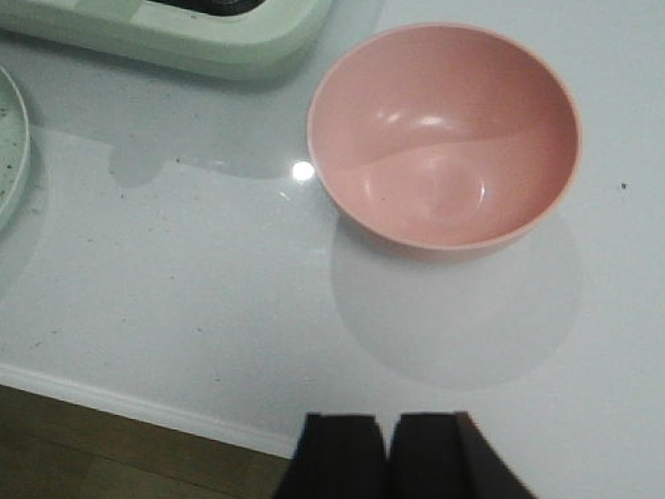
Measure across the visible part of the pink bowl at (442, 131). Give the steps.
Actual size ≈ 13.4 cm
Opposite edges: (308, 137), (578, 137)
Apparent size = 578 - 308 = 270 px
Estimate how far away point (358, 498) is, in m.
0.084
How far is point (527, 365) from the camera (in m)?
0.327
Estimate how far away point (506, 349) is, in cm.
33.1
